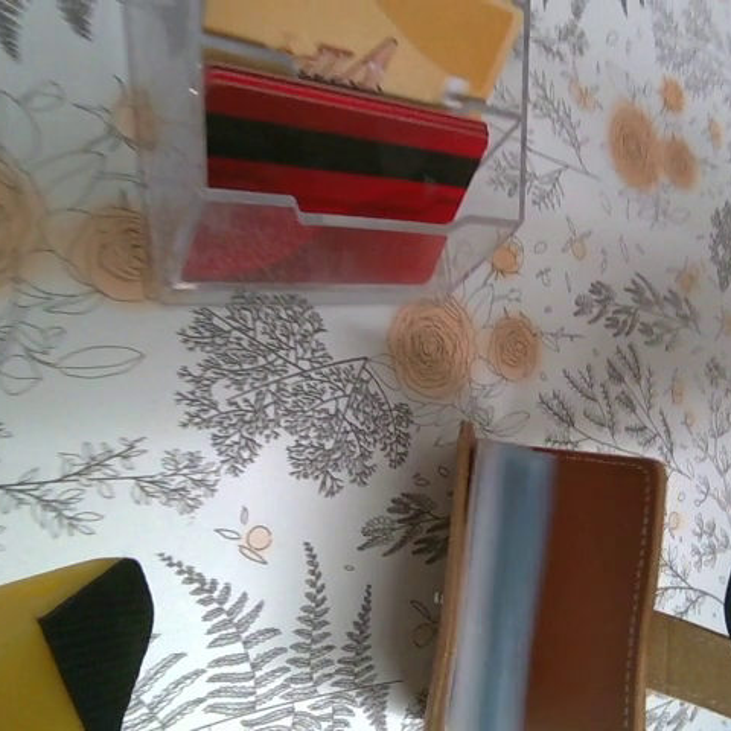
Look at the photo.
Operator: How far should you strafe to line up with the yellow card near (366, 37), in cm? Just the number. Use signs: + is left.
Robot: 1.8
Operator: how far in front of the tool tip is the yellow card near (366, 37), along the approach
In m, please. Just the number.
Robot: 0.115
